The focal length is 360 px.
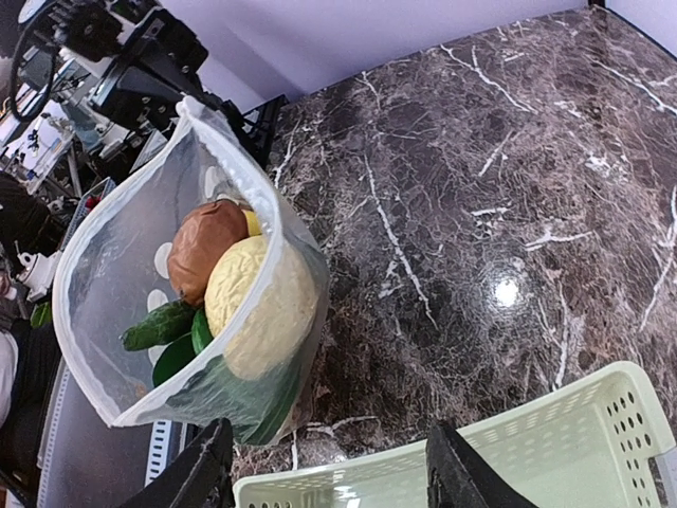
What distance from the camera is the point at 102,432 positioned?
1.467ft

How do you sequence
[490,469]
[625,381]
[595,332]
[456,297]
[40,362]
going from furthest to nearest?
[40,362]
[456,297]
[595,332]
[625,381]
[490,469]

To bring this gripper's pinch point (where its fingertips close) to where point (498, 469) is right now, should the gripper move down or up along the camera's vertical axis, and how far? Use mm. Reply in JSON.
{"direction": "down", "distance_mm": 112}

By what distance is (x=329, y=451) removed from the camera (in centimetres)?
29.7

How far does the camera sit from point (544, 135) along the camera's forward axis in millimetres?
367

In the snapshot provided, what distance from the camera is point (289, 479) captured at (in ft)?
0.74

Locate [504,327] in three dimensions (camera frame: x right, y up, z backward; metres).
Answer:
(0.152, -0.063, -0.285)

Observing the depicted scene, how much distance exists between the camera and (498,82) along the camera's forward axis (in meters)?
0.45

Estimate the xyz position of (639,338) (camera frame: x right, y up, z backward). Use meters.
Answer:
(0.255, -0.068, -0.216)

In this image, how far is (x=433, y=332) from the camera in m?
0.32

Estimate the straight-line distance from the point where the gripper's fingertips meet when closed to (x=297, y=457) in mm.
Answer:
257

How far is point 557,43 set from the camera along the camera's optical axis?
1.441 feet

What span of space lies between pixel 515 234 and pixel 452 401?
17.2cm

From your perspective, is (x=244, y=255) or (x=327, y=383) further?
(x=327, y=383)

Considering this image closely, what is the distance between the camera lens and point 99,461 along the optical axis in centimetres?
41.5

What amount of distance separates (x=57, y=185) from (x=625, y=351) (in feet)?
12.38

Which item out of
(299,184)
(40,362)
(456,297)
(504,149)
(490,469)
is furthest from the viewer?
(40,362)

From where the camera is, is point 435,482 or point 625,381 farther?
point 625,381

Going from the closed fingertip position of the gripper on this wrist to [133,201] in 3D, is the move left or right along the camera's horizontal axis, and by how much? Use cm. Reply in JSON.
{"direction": "left", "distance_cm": 11.9}

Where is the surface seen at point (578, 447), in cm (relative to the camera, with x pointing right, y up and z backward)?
(18.8, -14.5, -20.1)

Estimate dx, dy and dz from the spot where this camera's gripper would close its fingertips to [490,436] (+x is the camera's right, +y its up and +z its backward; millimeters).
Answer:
(107, -69, -110)

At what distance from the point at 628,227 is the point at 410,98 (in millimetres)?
374

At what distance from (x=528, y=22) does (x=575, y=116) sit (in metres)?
0.30

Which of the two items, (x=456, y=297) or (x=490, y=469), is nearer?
(x=490, y=469)

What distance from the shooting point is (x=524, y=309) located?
0.28 m

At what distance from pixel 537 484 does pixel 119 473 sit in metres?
0.51

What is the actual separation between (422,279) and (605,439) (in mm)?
227
